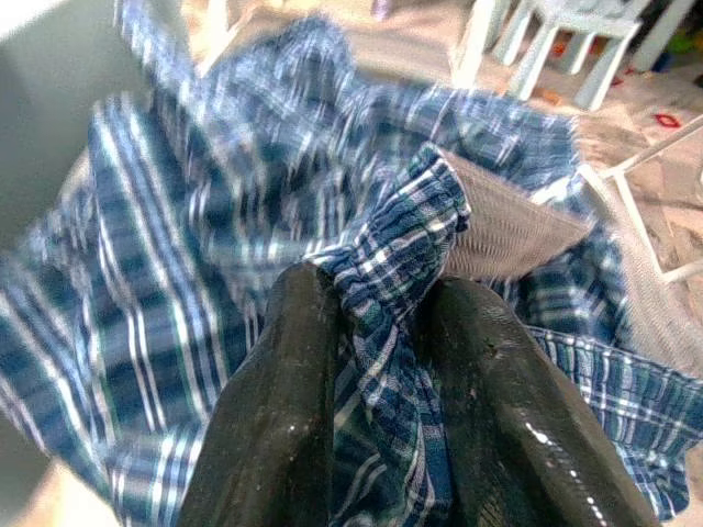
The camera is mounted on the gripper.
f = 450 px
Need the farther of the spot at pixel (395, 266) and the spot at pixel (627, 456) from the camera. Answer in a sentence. I think the spot at pixel (627, 456).
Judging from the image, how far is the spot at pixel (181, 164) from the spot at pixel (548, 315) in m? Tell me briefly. Around 0.148 m, point to point.
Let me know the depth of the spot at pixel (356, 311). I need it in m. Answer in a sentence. The spot at pixel (356, 311) sits about 0.083 m away.
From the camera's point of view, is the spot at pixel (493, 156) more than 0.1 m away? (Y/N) Y
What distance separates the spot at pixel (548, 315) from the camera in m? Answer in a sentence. It's about 0.171 m away.
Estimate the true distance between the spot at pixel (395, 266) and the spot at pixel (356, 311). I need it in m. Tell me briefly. Somewhere around 0.012 m.
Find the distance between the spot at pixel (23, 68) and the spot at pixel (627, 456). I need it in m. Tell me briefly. Just about 0.310 m.
